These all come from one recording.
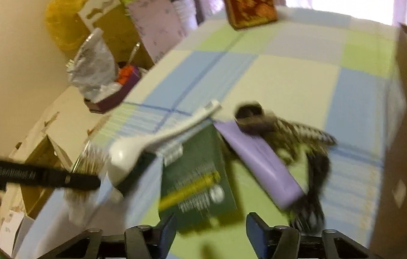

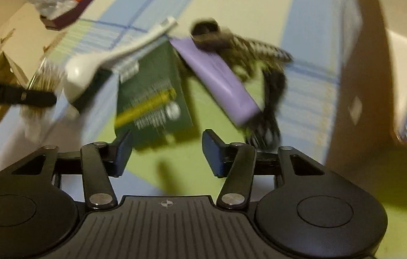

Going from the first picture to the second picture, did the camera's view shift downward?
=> yes
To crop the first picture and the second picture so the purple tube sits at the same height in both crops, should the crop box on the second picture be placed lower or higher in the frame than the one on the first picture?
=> higher
